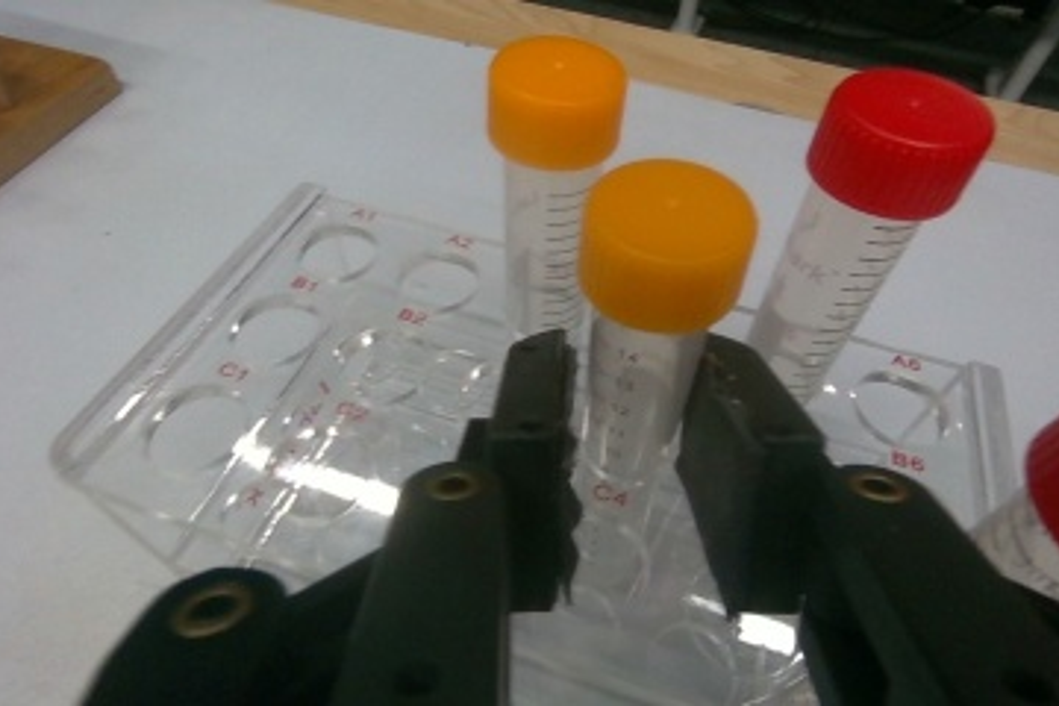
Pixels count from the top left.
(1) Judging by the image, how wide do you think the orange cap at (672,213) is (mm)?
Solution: 16 mm
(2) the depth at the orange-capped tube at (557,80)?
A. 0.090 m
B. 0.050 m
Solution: A
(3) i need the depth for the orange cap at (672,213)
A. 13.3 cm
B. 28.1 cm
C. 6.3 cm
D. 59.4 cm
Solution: C
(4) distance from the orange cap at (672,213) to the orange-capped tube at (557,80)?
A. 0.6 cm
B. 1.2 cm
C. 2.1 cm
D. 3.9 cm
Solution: D
